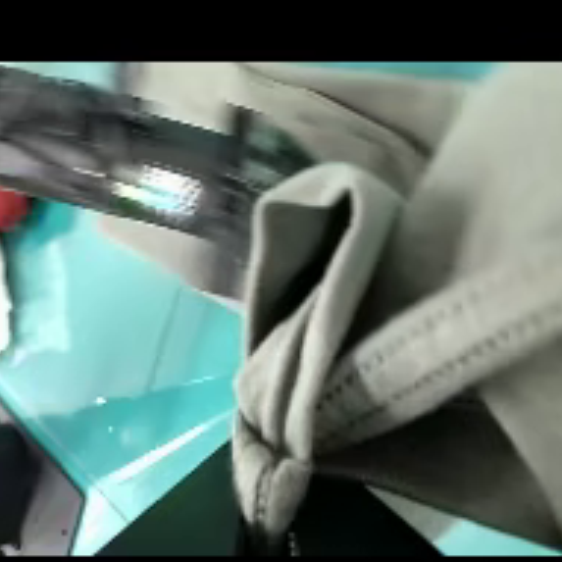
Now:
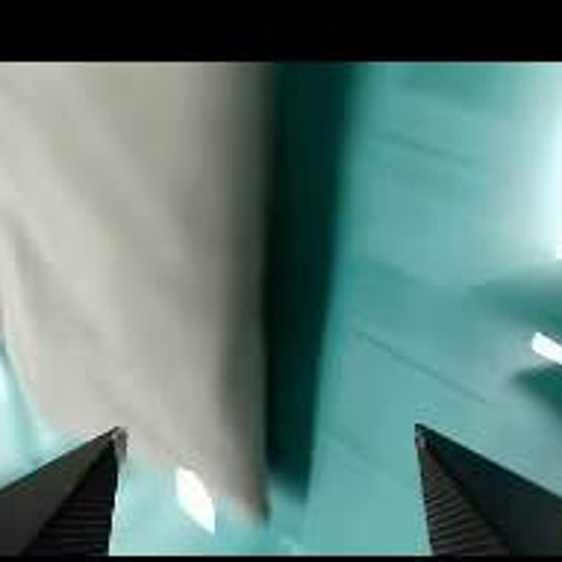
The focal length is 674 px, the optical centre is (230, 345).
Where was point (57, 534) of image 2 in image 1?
on the gripper
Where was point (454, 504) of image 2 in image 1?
on the gripper
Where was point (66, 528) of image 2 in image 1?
on the gripper
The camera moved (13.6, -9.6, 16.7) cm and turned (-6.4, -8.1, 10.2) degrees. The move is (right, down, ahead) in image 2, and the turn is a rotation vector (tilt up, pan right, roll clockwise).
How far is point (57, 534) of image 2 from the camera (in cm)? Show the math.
Match in image 1: it moves with the camera, so can't triangulate
Estimated depth: about 13.4 cm
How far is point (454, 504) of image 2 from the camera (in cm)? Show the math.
Match in image 1: it moves with the camera, so can't triangulate
Estimated depth: about 14.6 cm
